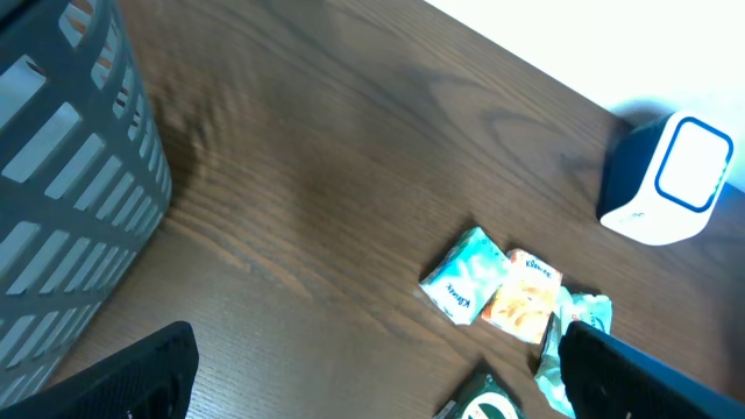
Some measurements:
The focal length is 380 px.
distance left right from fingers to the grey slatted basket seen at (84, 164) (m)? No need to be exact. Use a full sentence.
Measured left/right from the fingertips, the grey slatted basket seen at (84, 164) sits 0.12 m left.
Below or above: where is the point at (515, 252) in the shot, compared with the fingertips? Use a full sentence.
The point at (515, 252) appears above the fingertips in the shot.
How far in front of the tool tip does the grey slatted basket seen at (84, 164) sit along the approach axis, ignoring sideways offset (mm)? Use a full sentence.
To be level with the grey slatted basket seen at (84, 164), the gripper must still advance 77 mm.
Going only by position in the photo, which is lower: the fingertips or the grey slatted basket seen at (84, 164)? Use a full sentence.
The fingertips are lower in the photo.
